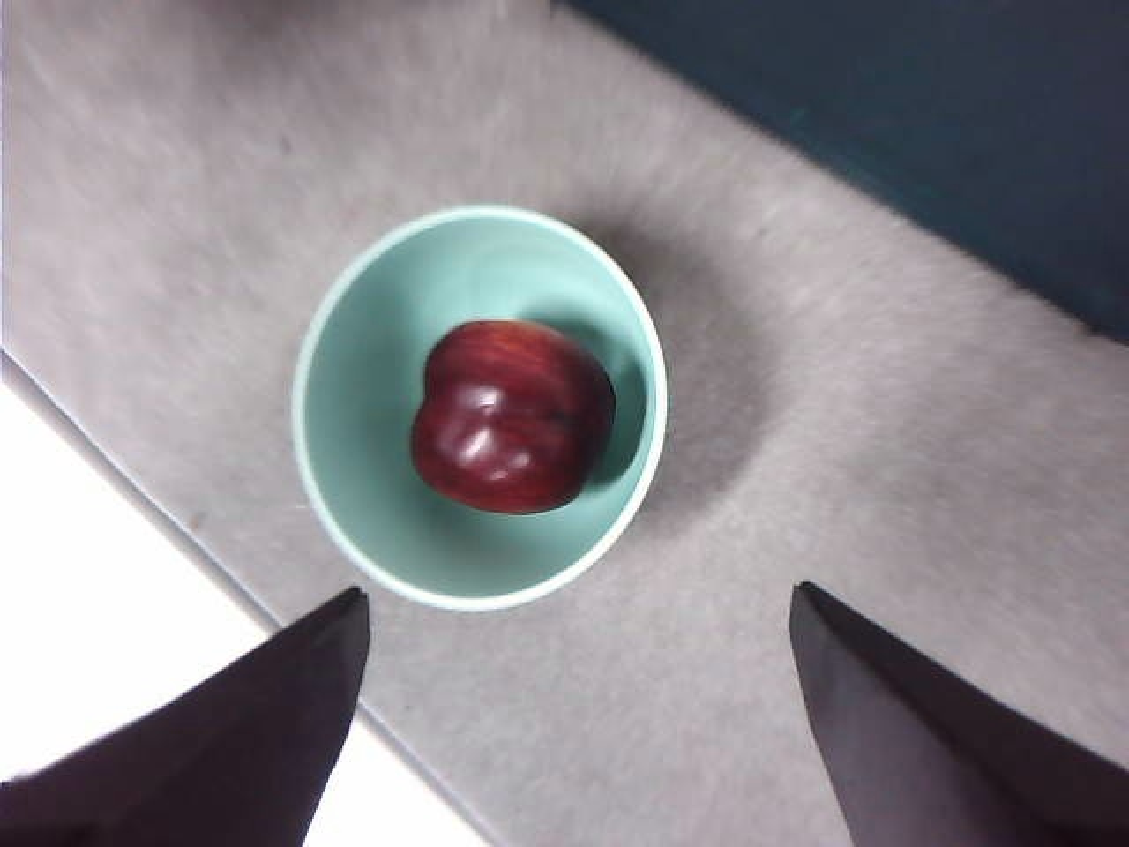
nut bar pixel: Nut bar not found.
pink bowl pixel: No pink bowl in view.
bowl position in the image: (x=360, y=503)
